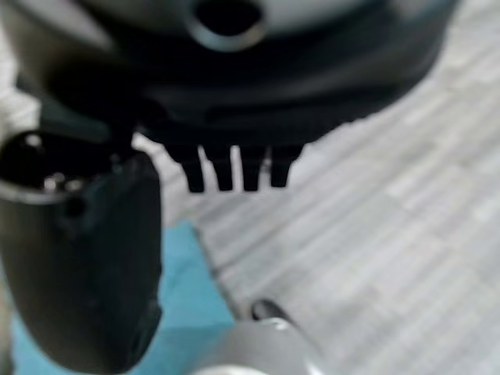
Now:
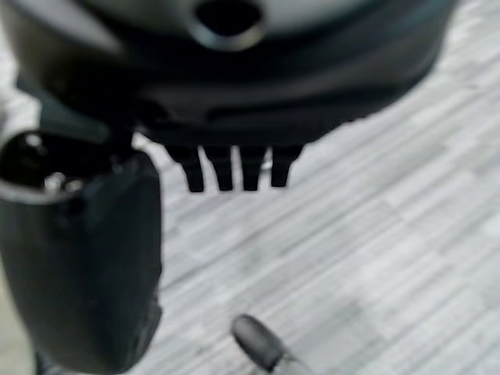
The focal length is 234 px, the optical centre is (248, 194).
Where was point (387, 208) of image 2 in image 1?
[390, 201]
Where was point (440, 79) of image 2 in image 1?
[426, 85]
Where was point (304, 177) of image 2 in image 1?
[312, 176]
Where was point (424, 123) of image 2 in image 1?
[416, 124]
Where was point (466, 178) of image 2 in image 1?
[456, 171]
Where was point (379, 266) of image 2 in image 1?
[387, 252]
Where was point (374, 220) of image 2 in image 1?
[379, 212]
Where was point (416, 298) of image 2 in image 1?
[423, 278]
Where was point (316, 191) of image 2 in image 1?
[325, 187]
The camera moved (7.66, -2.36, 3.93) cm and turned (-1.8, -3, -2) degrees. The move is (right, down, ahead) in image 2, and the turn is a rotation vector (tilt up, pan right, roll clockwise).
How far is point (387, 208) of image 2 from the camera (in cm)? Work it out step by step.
Same point in image 1: (390, 201)
Lens distortion: small
Corrected for the turn = (390, 201) rotated by (1.8, 3, 2) degrees = (407, 199)
Shift in x = 407 - 387 = 20 px
Pixels from centre = 407 - 248 = 159 px
Depth = (focal length * move right - pixels from centre * move ahead) / shift = (234 * 7.66 - 159 * 3.93) / 20 = (1792.44 - 624.87) / 20 = 1167.57 / 20 = 58.4 cm
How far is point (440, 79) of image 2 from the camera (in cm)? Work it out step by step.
Same point in image 1: (426, 85)
Lens distortion: small
Corrected for the turn = (426, 85) rotated by (1.8, 3, 2) degrees = (453, 78)
Shift in x = 453 - 440 = 13 px
Pixels from centre = 453 - 248 = 205 px
Depth = (focal length * move right - pixels from centre * move ahead) / shift = (234 * 7.66 - 205 * 3.93) / 13 = (1792.44 - 805.65) / 13 = 986.79 / 13 = 75.9 cm
